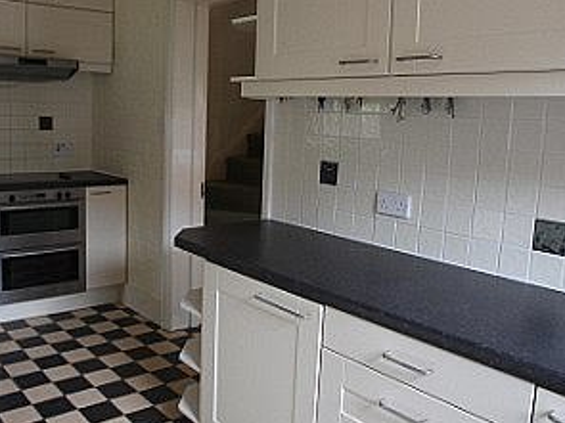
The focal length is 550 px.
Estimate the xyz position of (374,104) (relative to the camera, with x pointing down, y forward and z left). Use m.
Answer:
(-0.41, 2.10, -0.34)

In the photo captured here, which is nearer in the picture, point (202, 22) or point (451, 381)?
point (451, 381)

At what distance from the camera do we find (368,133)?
2.13 meters

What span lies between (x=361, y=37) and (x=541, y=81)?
56 cm

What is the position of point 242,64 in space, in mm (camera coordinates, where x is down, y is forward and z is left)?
(-1625, 5935, 462)

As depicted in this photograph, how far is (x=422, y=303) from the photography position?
1.55 meters

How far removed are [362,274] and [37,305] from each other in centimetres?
251

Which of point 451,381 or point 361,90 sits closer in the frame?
point 451,381

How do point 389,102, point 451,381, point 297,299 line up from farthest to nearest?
point 389,102
point 297,299
point 451,381

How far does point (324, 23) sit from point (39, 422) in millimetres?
2001

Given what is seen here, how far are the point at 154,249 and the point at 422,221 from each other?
76.0 inches

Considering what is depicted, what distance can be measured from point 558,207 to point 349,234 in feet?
2.48

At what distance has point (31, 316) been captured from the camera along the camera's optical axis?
3.42 m

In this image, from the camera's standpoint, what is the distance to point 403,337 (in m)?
1.46

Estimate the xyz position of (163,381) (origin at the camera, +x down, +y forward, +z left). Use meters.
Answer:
(0.85, 2.75, 0.61)

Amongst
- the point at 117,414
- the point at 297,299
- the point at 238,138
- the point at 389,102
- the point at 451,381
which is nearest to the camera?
the point at 451,381

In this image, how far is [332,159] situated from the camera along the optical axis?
2.26 metres

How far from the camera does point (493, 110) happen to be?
180 cm

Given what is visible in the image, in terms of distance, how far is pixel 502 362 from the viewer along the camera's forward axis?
4.17 feet

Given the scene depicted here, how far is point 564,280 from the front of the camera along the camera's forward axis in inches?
66.7

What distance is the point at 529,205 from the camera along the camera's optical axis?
174 centimetres

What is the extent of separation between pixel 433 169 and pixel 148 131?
2.01 metres

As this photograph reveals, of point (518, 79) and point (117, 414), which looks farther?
point (117, 414)
